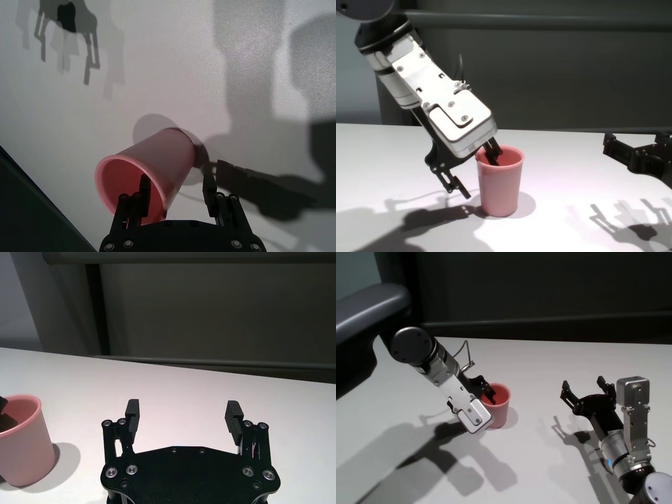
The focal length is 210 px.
### Is distance camera to the cup near x=158, y=163 smaller than 23 cm?
Yep

### Compute the norm of the vector from point x=98, y=63 to the cup near x=158, y=163. Report lengths in cm. Number only.
15.1

### How far away does point x=158, y=237 sit from the point where this was shot, in cm? Number only.
10.1

### How far is point x=316, y=135 from point x=158, y=237, in cm? Number only.
14.0

### Compute the depth of point x=181, y=13 in camera coordinates. Report lengths in cm. Number only.
17.6

### Compute the depth of point x=63, y=176 in camera coordinates. Report lengths in cm. Number only.
35.6

